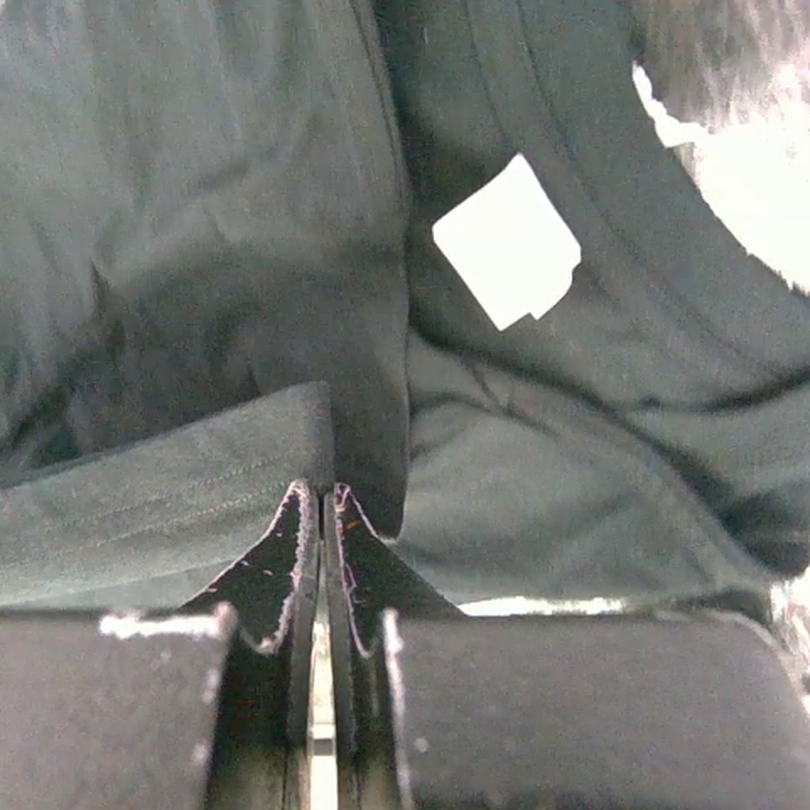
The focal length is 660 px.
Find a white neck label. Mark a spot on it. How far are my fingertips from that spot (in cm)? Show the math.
Where the fingertips would meet: at (321, 498), depth ≈ 14.9 cm
White neck label: at (508, 238), depth ≈ 16.3 cm
Forward = object depth - fingertip depth = 16.3 - 14.9 = 1.4 cm
Right of the fingertips ≈ 4.6 cm
Down from the fingertips ≈ -6.2 cm
Total distance = √(forward² + right² + down²) = √(1.4² + 4.6² + (-6.2)²) = 7.8 cm
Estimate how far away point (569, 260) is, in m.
0.17
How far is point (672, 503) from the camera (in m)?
0.20
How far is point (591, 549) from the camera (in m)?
0.22
